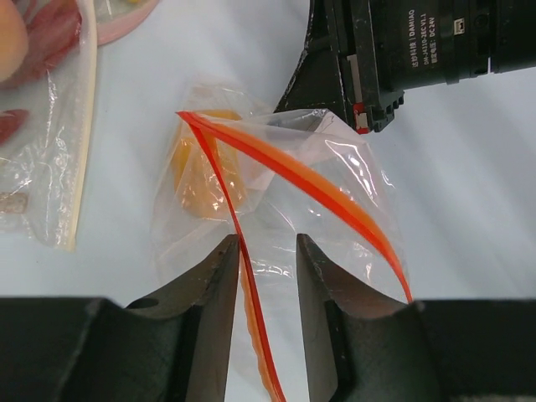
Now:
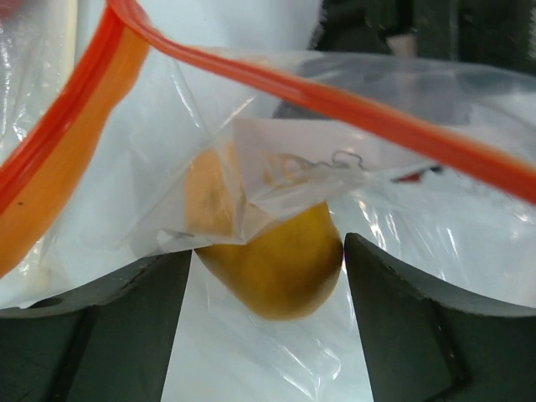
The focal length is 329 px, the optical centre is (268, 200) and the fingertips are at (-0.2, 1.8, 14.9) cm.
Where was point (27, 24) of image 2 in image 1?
[65, 75]
